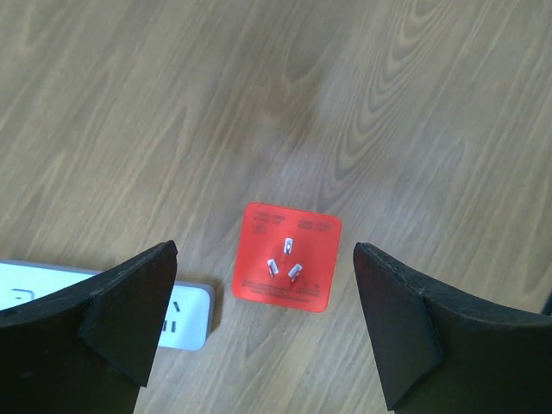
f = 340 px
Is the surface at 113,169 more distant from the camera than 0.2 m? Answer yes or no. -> yes
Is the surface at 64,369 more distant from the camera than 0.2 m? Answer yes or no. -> no
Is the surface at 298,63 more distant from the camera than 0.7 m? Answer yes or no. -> no
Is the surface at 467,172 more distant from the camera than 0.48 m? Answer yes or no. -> no
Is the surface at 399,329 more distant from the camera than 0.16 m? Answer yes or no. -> no
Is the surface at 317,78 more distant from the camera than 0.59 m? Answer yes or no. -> no
